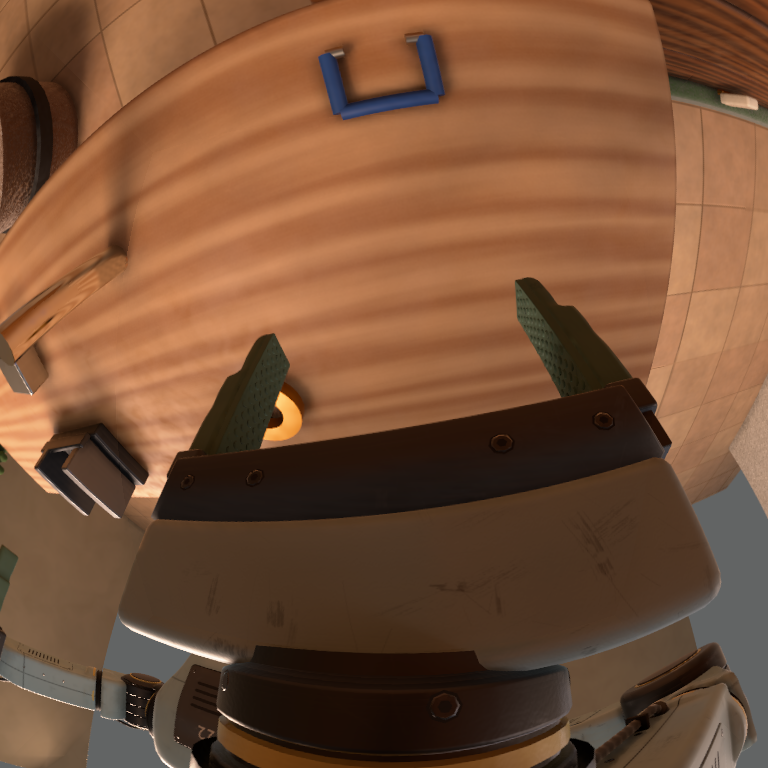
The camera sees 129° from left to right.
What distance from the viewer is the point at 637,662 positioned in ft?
6.312

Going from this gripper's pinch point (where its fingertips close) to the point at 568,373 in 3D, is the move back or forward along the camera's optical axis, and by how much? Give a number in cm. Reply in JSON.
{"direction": "back", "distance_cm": 5.8}

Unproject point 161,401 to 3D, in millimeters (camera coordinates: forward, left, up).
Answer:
(309, 236, -19)

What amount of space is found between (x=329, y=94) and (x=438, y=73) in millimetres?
63

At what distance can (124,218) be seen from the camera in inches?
7.41

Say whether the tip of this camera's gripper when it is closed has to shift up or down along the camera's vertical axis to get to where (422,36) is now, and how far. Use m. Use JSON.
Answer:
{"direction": "up", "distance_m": 0.164}

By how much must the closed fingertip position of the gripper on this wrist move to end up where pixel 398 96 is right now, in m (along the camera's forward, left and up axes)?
(-0.006, -0.003, 0.134)

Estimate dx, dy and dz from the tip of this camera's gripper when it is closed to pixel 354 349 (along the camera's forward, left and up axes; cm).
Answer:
(11.6, 2.8, 0.0)

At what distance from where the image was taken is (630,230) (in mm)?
190

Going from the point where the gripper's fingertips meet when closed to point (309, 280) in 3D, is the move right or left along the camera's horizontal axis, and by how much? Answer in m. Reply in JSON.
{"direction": "left", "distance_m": 0.057}

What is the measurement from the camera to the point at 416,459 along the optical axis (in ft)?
0.201

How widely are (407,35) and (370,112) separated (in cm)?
5.5

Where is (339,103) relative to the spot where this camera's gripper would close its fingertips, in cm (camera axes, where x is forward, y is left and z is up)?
(-0.4, 3.0, 13.1)

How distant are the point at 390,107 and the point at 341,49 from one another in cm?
4.8

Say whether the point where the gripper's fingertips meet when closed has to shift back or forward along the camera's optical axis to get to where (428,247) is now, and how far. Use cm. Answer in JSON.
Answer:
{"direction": "forward", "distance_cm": 6.3}

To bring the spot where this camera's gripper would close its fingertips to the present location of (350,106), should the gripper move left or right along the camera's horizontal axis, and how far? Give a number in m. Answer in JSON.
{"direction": "left", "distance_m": 0.024}

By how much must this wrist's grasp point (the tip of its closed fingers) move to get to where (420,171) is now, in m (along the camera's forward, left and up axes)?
(0.031, -0.018, 0.103)

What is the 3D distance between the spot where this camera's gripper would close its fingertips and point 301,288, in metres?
0.113

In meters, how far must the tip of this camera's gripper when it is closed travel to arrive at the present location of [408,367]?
0.128

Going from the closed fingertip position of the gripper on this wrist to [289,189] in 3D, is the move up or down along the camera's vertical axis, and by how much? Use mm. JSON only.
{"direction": "up", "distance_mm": 97}
